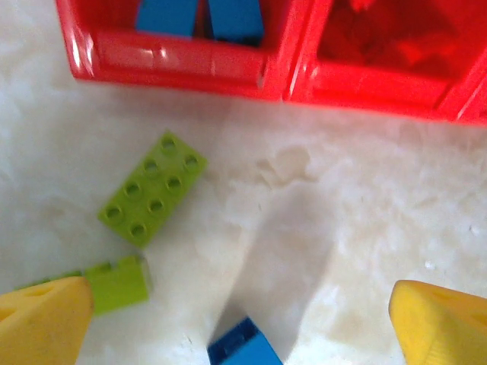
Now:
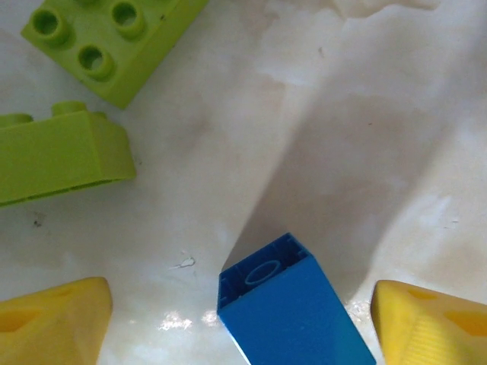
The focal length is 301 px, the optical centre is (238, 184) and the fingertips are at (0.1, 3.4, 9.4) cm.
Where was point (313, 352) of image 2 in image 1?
out of view
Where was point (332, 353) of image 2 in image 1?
out of view
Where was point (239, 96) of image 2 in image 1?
[214, 235]
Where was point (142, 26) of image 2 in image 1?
[164, 211]
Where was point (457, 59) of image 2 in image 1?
[332, 207]
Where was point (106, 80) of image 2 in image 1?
[144, 240]
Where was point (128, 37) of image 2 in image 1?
[157, 217]
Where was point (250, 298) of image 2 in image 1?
[228, 362]
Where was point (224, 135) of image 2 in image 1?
[207, 259]
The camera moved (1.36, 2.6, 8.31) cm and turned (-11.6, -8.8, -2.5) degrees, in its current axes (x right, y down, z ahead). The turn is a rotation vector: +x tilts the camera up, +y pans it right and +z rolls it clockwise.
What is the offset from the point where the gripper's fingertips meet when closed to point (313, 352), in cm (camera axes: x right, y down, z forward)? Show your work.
Match in image 1: out of view, so can't triangulate
Depth by eye: about 8.5 cm
Right of the camera = (x - centre x) * depth / focal length = (313 - 238) * 8.5 / 301 = 2.1 cm
Down from the camera = (y - centre y) * depth / focal length = (352 - 184) * 8.5 / 301 = 4.7 cm
From the fingertips = (right, down, depth) - fingertips = (2.1, 4.7, 8.5) - (0.1, 3.4, 9.4) = (2.0, 1.3, -0.9) cm
Would closing now pinch that exact spot? maybe
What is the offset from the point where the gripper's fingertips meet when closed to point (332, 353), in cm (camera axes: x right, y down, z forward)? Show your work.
Match in image 1: out of view, so can't triangulate
Depth by eye: about 8.5 cm
Right of the camera = (x - centre x) * depth / focal length = (332 - 238) * 8.5 / 301 = 2.7 cm
Down from the camera = (y - centre y) * depth / focal length = (353 - 184) * 8.5 / 301 = 4.8 cm
From the fingertips = (right, down, depth) - fingertips = (2.7, 4.8, 8.5) - (0.1, 3.4, 9.4) = (2.6, 1.4, -0.9) cm
Would closing now pinch that exact spot? maybe
